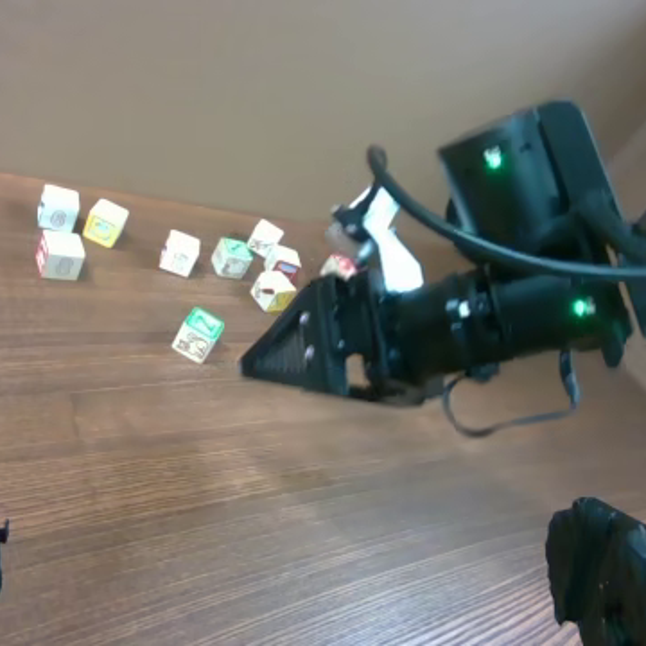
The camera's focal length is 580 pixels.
To place a caption next to the pale soccer-ball cube at (x=60, y=253) inside the gap between the pale soccer-ball cube at (x=60, y=253) and the gripper, should it sit to the left or right of the pale soccer-ball cube at (x=60, y=253)?
Answer:
Right.
Turned upside down, would this picture show the green-faced cube at (x=200, y=331) on the gripper's left?
Answer:
No.
Should a hand pushing the green-faced cube at (x=200, y=331) toward the gripper rest on its right side, camera's view?
Answer:
No.
